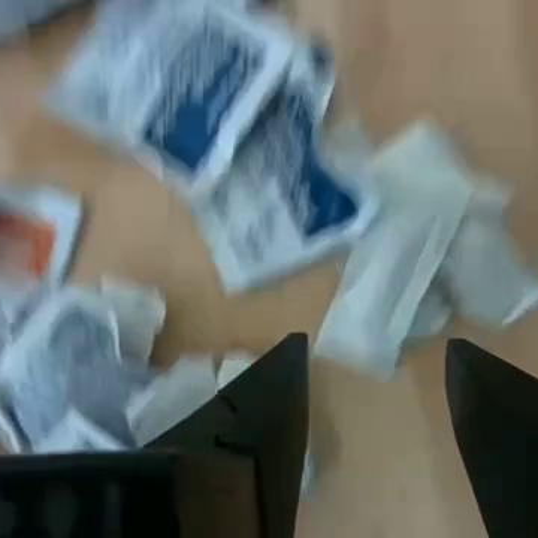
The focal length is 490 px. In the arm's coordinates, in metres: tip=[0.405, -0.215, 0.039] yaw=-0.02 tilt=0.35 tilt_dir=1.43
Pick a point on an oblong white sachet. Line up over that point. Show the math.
Oblong white sachet: pixel (389, 284)
Going straight down, the gripper lands at: (374, 345)
Offset right in the image: about 0.003 m
Offset up in the image: about 0.016 m
Image right, in the arm's axes = (cos(yaw), sin(yaw)) = (cos(-0.02), sin(-0.02)) = (1.000, -0.020)
Image up, in the arm's axes = (-sin(yaw), cos(yaw)) = (0.020, 1.000)
Move = offset right * image right + offset up * image up = 0.003 * (1.000, -0.020) + 0.016 * (0.020, 1.000) = (0.003, 0.016) m
New position = tip + move = (0.405, -0.215) + (0.003, 0.016) = (0.408, -0.199) m
Distance to move = sqrt(0.003^2 + 0.016^2) = 0.016 m
Lined up before the move (within 0.02 m)? 0.016 < 0.02, so yes
